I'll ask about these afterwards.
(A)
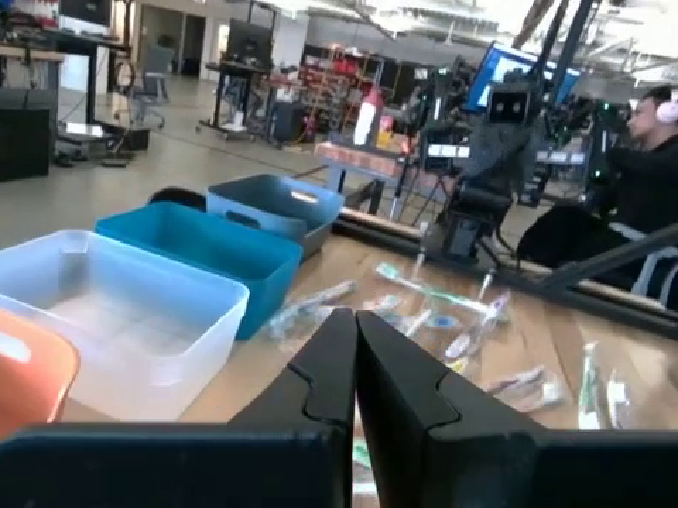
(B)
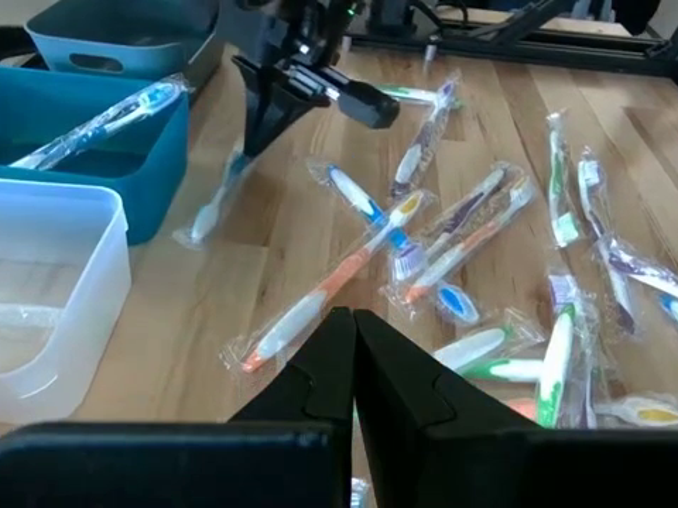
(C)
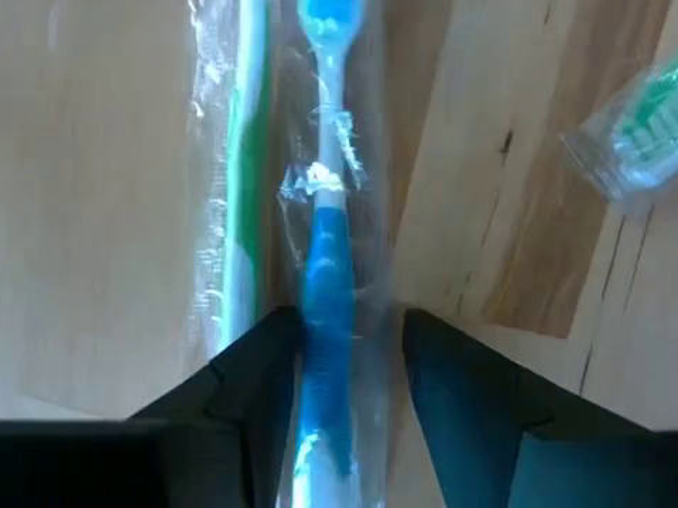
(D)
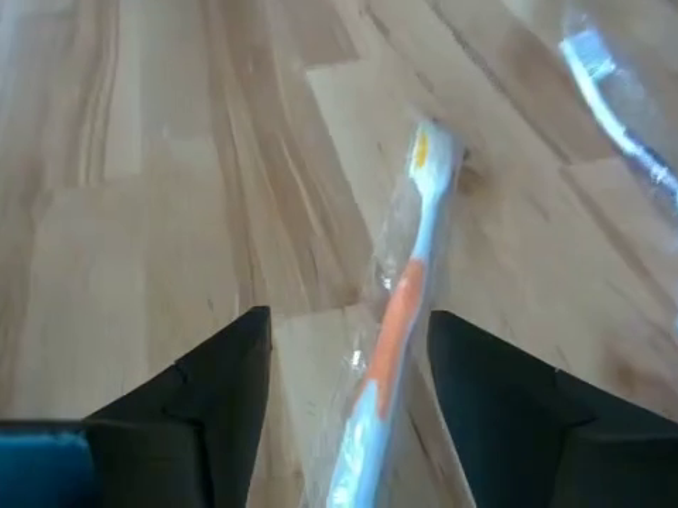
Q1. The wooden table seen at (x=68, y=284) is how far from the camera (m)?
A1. 0.17

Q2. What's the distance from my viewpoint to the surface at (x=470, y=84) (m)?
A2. 0.24

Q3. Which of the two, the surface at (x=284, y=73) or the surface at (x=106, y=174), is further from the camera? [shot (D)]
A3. surface at (x=284, y=73)

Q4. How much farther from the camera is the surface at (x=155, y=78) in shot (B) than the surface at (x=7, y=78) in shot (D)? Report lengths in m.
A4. 0.15

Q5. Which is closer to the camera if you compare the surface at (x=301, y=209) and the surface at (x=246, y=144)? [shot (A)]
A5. surface at (x=301, y=209)

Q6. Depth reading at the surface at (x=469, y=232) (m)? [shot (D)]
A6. 0.18

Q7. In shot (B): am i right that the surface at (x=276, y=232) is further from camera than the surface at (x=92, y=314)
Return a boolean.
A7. true

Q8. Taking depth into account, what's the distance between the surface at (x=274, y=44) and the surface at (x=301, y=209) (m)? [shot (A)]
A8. 4.56

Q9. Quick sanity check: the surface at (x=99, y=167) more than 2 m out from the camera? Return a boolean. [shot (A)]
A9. true

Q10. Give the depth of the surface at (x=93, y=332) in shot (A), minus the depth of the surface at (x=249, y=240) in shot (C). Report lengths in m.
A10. 0.28

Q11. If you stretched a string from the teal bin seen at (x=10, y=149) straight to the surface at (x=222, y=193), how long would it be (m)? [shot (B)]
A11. 0.20

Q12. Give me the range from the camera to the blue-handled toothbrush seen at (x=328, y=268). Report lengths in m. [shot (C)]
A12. 0.10

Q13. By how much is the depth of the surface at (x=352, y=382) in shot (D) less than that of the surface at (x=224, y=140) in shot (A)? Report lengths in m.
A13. 4.88

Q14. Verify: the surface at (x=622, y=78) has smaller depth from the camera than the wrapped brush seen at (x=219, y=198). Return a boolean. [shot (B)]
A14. false

